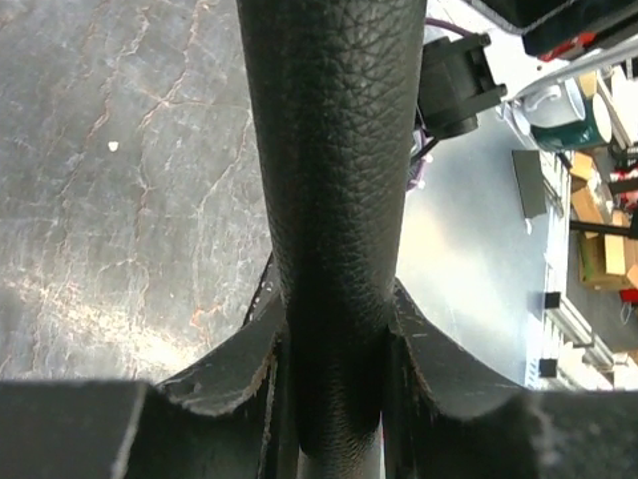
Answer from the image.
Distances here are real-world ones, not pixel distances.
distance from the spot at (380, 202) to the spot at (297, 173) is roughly 13 mm
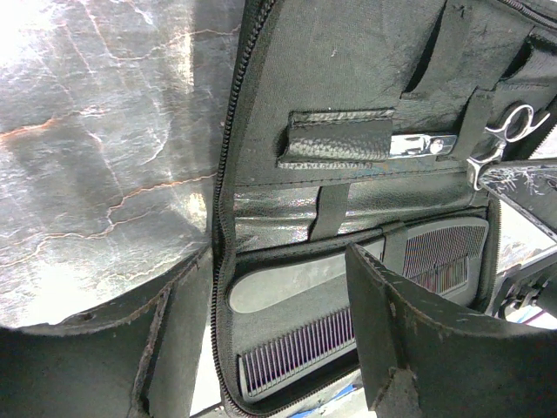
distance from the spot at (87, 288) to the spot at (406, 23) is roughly 162 mm
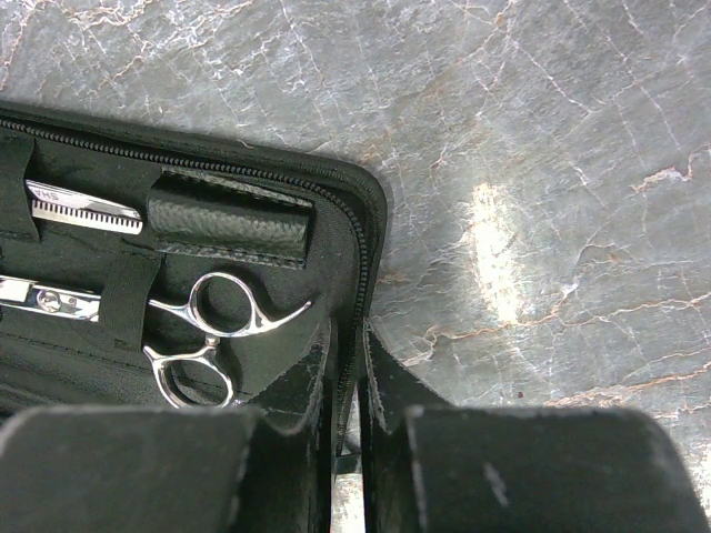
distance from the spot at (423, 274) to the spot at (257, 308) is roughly 58 mm
